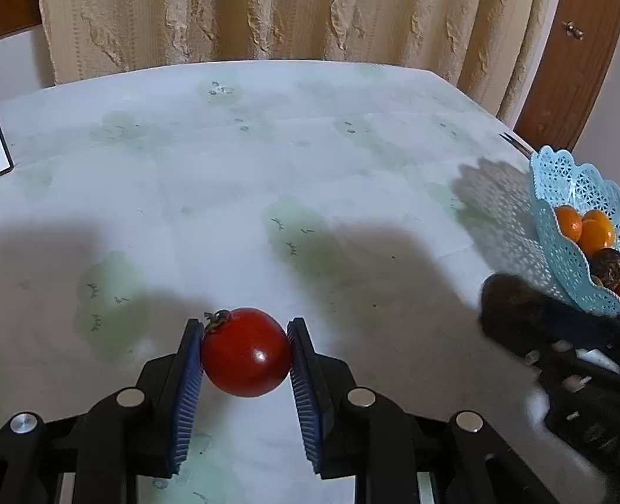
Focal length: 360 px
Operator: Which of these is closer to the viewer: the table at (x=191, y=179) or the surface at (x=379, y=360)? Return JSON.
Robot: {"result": "surface at (x=379, y=360)"}
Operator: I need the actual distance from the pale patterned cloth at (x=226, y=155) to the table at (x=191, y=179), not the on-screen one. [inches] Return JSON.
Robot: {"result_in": 1.6}
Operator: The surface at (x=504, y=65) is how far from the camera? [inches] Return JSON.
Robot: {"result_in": 31.1}
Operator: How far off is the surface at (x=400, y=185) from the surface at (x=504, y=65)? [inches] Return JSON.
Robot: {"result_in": 32.1}
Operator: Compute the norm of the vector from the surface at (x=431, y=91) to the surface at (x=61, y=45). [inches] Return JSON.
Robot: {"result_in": 22.2}
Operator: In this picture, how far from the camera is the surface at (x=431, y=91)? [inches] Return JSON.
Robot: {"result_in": 18.4}
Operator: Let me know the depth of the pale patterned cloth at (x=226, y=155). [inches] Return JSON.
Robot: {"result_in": 11.0}
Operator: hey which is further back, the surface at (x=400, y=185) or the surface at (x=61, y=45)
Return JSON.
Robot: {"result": "surface at (x=61, y=45)"}
